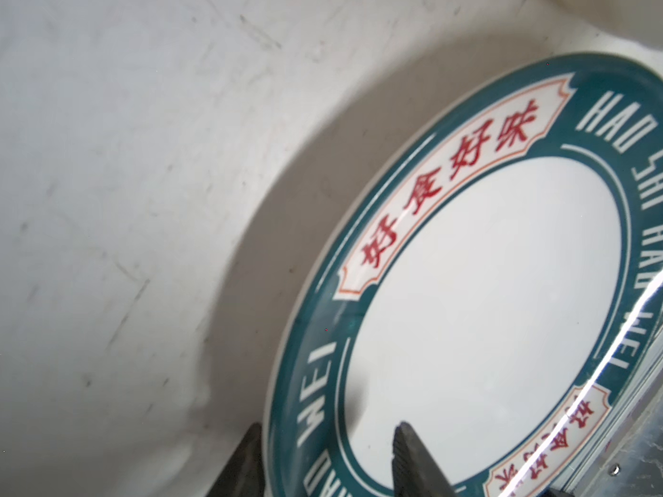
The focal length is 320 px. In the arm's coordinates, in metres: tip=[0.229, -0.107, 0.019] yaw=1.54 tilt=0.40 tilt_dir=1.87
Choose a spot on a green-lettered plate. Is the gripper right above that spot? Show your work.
Green-lettered plate: pixel (482, 322)
Spot straight below the gripper: (326, 439)
Error right in the image ~ 0.063 m
Error up in the image ~ 0.020 m
Image right, in the arm's axes = (cos(yaw), sin(yaw)) = (cos(1.54), sin(1.54)) = (0.031, 1.000)
Image up, in the arm's axes = (-sin(yaw), cos(yaw)) = (-1.000, 0.031)
Move = error right * image right + error up * image up = 0.063 * (0.031, 1.000) + 0.020 * (-1.000, 0.031) = (-0.018, 0.064) m
Target = tip + move = (0.229, -0.107) + (-0.018, 0.064) = (0.211, -0.043) m
Length of the move = sqrt((-0.018)**2 + 0.064**2) = 0.066 m
Lined up (within 0.02 m)? 0.066 >= 0.02, so no
